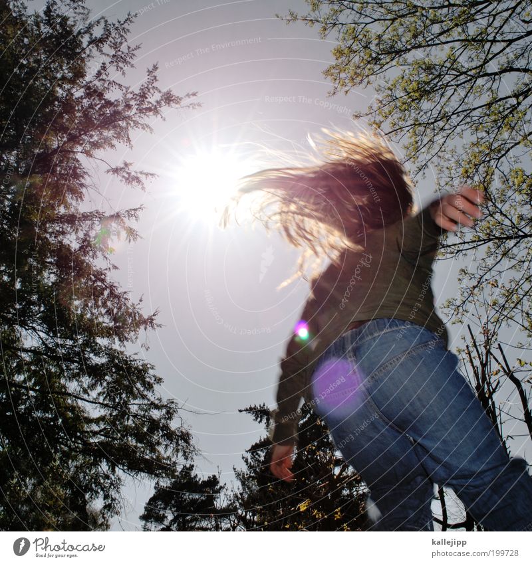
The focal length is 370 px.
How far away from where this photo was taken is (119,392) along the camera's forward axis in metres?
2.76

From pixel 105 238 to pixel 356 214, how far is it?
2.00 meters

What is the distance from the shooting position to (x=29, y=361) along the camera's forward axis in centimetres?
257

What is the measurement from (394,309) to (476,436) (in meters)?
0.42

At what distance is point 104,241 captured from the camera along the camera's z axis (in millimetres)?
2795

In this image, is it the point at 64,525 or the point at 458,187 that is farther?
the point at 458,187

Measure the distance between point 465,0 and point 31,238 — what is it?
12.9ft

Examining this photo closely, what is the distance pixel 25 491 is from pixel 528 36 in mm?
5109

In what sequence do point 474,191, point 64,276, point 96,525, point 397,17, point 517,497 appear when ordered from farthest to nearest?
point 397,17 → point 64,276 → point 96,525 → point 474,191 → point 517,497

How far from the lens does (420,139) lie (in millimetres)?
3461

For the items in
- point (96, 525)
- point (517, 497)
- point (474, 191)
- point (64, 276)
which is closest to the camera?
point (517, 497)

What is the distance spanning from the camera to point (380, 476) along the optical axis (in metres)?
1.31

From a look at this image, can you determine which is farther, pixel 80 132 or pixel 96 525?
pixel 80 132

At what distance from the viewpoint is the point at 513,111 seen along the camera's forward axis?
327cm

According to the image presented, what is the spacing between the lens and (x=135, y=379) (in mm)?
2818

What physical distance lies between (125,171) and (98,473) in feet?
7.08

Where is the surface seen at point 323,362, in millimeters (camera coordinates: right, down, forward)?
(198, 277, 1289)

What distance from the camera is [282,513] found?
384 centimetres

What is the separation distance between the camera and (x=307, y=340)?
1514 mm

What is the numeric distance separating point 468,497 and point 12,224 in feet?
9.67

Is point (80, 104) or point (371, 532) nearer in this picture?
point (371, 532)

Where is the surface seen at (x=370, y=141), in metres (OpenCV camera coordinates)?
(0.51, -0.68, 1.81)

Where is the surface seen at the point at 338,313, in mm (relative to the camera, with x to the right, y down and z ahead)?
(253, 112, 1312)
